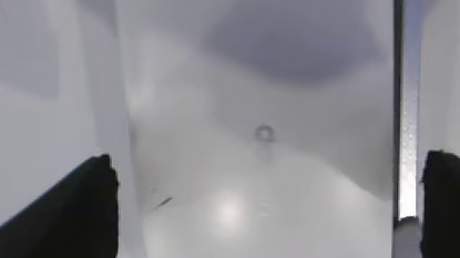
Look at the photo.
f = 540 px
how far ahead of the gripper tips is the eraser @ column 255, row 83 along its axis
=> 1.4 cm
